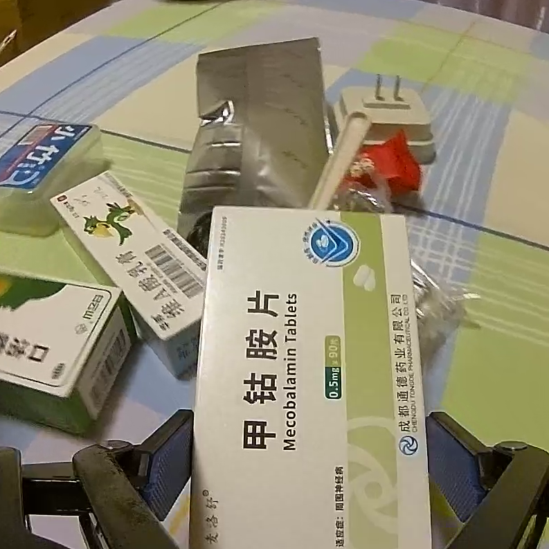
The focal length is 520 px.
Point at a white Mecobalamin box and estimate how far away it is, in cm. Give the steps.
Position in the image: (313, 374)
Edge pixels: (196, 385), (422, 385)
Size in pixels = 422 − 196 = 226 px
Physical size ≈ 6.0 cm
Depth = focal length × physical size / size in pixels = 520 × 6.0 / 226 = 13.8 cm
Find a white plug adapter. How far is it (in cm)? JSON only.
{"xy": [388, 116], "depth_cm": 31.1}
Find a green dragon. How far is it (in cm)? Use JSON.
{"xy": [134, 248], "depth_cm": 22.3}
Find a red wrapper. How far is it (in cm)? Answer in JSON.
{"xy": [388, 166], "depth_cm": 28.2}
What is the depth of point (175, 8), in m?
0.540
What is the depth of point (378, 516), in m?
0.119
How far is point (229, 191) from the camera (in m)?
0.253
